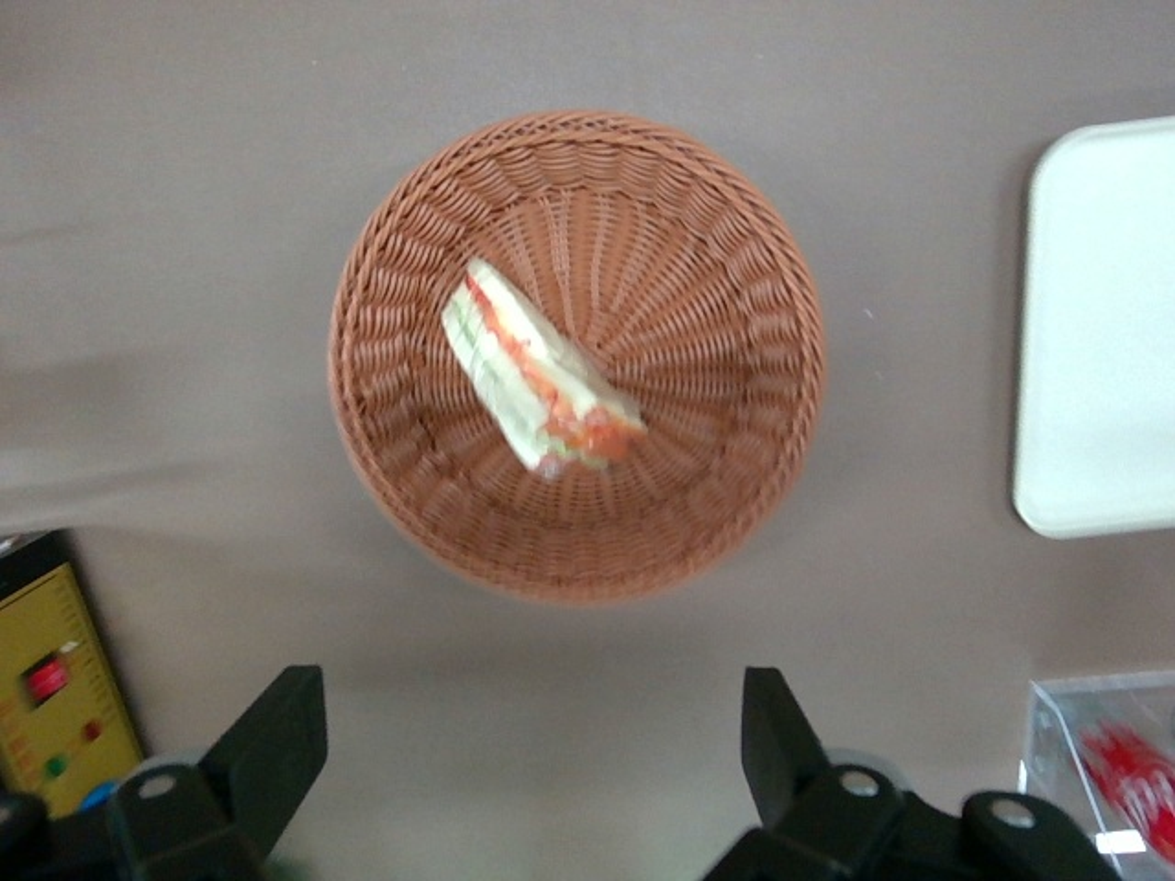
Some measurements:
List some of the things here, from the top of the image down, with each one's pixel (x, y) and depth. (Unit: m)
1. brown wicker basket: [656, 256], 0.447 m
2. wrapped sandwich: [549, 404], 0.356 m
3. white plastic tray: [1095, 452], 0.489 m
4. clear plastic box: [1058, 711], 0.533 m
5. yellow control box: [67, 731], 0.479 m
6. red wrapped item: [1137, 779], 0.466 m

